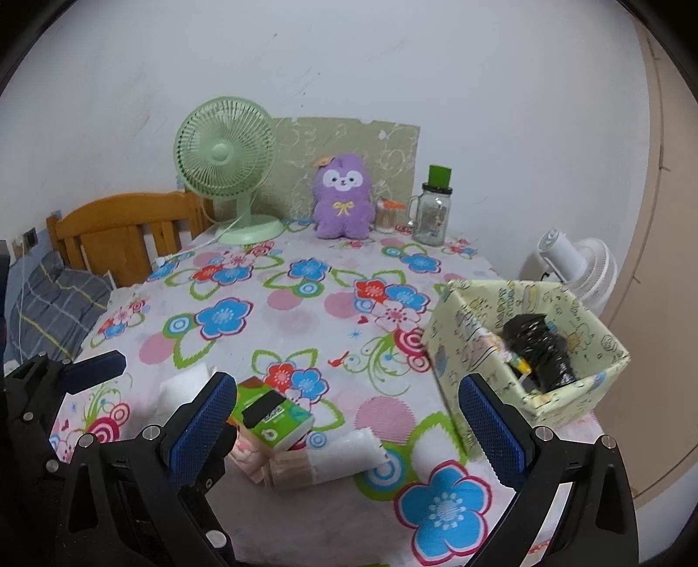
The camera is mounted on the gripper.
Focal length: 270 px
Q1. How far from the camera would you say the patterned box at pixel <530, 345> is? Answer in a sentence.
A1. From the lens, the patterned box at pixel <530, 345> is about 9.2 inches away.

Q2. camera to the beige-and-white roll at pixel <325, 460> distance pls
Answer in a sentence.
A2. From where the picture was taken, the beige-and-white roll at pixel <325, 460> is about 7.0 inches away.

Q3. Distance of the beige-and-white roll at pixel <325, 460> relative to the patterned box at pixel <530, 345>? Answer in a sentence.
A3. A straight line from the patterned box at pixel <530, 345> to the beige-and-white roll at pixel <325, 460> would be 9.0 inches long.

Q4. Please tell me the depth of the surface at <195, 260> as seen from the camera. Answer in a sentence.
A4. From the look of it, the surface at <195, 260> is 19.2 inches from the camera.

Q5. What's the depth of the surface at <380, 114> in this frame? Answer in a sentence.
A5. From the lens, the surface at <380, 114> is about 22.1 inches away.

